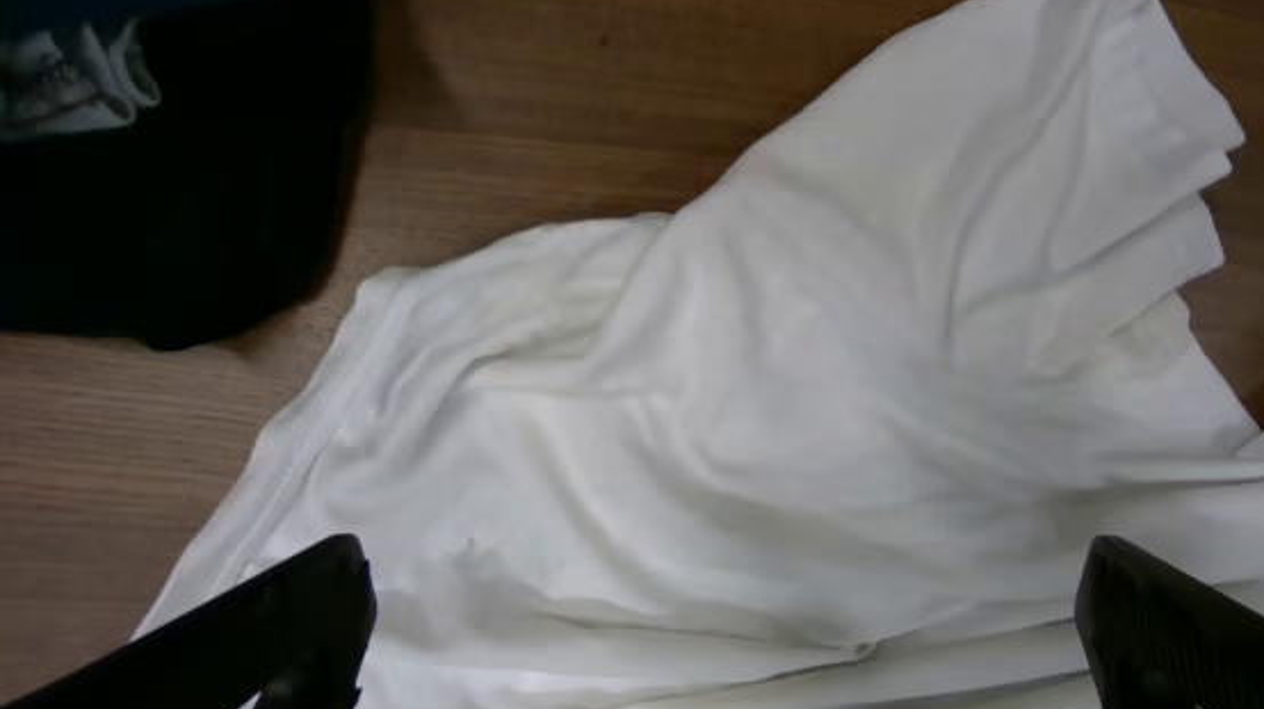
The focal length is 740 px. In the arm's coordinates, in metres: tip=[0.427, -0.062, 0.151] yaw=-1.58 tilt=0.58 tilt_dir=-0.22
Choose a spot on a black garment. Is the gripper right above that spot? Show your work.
Black garment: at (169, 215)
Spot straight below the gripper: (661, 460)
Gap right in the picture ≈ -0.143 m
Gap up in the picture ≈ 0.071 m
Picture right, in the arm's axes = (cos(yaw), sin(yaw)) = (cos(-1.58), sin(-1.58)) = (-0.009, -1.000)
Picture up, in the arm's axes = (-sin(yaw), cos(yaw)) = (1.000, -0.009)
Move = gap right * picture right + gap up * picture up = -0.143 * (-0.009, -1.000) + 0.071 * (1.000, -0.009) = (0.072, 0.142) m
New position = tip + move = (0.427, -0.062) + (0.072, 0.142) = (0.499, 0.080) m
Length of the move = sqrt(0.072^2 + 0.142^2) = 0.159 m
Lined up (within 0.02 m)? 0.159 >= 0.02, so no
